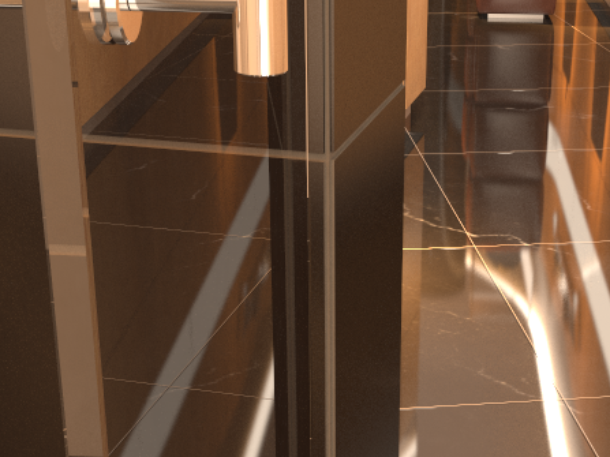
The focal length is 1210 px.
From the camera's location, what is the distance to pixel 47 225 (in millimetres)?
523

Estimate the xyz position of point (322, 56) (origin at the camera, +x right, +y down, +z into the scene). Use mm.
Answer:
(20, -193, 1365)

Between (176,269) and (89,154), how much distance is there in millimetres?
190

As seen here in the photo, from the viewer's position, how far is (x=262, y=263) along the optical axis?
3.46ft

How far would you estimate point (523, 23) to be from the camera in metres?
7.17

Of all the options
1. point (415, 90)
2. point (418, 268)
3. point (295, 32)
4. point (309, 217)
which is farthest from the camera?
point (415, 90)

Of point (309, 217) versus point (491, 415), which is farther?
point (491, 415)

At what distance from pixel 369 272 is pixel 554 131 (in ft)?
11.4

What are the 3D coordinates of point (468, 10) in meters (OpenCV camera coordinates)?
(1.03, -1.37, 7.60)

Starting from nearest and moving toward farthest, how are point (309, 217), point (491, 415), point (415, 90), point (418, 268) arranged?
1. point (309, 217)
2. point (491, 415)
3. point (418, 268)
4. point (415, 90)

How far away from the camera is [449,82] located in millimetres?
5769

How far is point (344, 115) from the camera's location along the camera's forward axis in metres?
1.44

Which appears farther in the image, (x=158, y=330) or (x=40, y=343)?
(x=40, y=343)

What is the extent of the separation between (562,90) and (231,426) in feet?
16.2

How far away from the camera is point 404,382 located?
2.88 m

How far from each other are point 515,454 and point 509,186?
6.09ft

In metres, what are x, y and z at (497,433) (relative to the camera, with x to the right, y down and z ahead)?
(0.43, 0.45, 2.65)

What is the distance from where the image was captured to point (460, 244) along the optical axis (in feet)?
12.3

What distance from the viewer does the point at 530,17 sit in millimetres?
7332

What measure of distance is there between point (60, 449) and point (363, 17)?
2.34 feet

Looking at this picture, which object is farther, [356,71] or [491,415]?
[491,415]

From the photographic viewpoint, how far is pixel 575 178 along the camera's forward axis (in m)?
4.36

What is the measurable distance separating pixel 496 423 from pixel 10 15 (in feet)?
5.26
